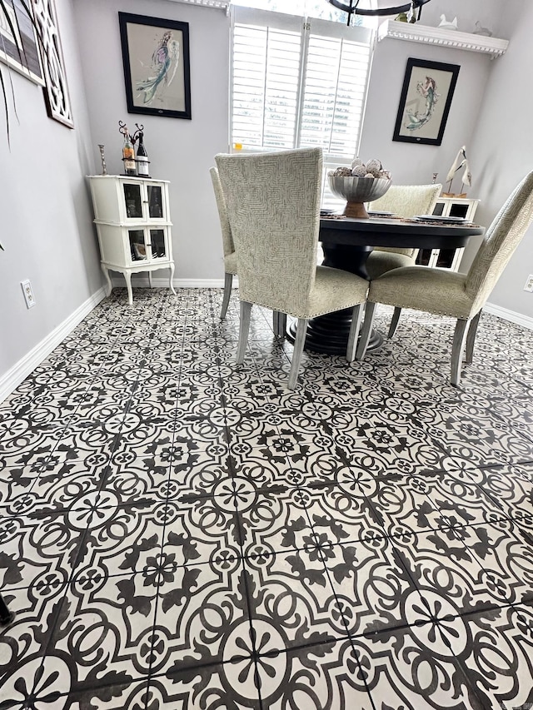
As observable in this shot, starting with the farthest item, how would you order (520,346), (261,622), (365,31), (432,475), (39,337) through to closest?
(365,31) → (520,346) → (39,337) → (432,475) → (261,622)

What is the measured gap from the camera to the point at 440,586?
883mm

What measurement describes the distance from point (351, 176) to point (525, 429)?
1.49 metres

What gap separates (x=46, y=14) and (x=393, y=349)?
2.96 meters

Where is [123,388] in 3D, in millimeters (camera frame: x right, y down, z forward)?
(-705, 164, 1678)

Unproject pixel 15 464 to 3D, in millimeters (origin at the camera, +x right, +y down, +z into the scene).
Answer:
(-877, 384, 1187)

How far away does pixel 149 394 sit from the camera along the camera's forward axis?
1634 millimetres

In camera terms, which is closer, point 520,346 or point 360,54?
point 520,346

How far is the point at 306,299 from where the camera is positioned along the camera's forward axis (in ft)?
5.07

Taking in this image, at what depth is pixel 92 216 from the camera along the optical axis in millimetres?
2850

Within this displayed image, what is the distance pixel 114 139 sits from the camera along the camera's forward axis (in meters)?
2.89

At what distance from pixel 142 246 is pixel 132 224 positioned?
20 centimetres

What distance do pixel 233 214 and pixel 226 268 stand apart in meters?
0.73

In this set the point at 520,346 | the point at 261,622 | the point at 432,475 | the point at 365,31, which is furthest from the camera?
the point at 365,31

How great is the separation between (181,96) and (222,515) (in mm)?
3304

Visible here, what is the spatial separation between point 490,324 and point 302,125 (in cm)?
246

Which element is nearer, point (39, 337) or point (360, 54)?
point (39, 337)

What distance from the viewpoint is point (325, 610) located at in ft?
2.68

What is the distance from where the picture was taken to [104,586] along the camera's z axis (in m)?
0.84

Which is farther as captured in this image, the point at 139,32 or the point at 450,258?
the point at 450,258

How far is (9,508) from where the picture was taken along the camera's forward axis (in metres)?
1.03

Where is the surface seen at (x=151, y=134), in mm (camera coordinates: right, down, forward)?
(-1000, -1913, 2945)

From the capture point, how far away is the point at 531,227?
287cm
